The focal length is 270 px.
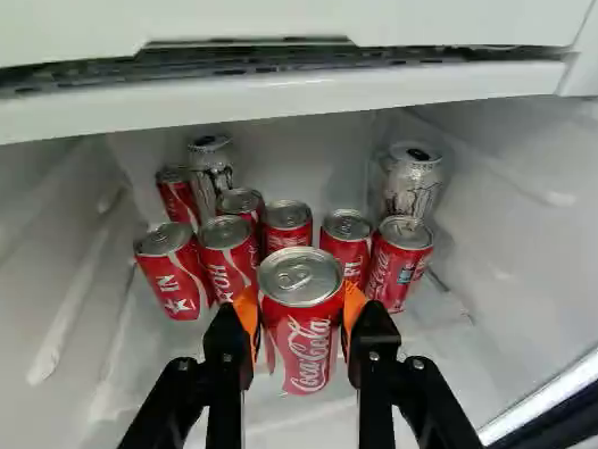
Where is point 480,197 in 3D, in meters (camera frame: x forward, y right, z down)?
(0.267, 0.178, -0.026)

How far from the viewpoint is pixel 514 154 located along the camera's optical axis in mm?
229

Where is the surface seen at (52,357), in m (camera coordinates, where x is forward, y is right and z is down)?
(0.185, -0.179, 0.096)

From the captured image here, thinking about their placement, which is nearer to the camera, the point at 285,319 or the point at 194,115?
the point at 194,115

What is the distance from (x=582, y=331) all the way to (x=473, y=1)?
231 mm

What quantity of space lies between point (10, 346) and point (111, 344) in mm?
111

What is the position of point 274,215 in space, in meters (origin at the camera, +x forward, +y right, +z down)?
(0.285, -0.025, -0.009)

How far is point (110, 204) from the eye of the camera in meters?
0.318

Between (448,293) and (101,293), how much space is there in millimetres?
385

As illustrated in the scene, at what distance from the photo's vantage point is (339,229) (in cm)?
27.3

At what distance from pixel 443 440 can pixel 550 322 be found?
200mm

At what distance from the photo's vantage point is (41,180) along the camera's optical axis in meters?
0.217

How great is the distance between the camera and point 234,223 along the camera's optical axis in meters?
0.265

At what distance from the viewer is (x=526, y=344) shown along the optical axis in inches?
9.12

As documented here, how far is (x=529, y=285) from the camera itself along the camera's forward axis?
0.226 m

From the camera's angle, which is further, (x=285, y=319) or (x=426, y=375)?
(x=285, y=319)

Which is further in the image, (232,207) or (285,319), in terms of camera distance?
(232,207)

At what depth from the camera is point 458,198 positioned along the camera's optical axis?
29.3 cm

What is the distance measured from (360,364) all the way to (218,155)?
11.33 inches

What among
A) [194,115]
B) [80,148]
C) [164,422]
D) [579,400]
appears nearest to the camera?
[164,422]

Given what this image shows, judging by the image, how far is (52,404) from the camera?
0.575 feet

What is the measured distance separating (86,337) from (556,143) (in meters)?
0.405

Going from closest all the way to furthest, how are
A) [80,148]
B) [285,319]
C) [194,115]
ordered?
[194,115], [285,319], [80,148]
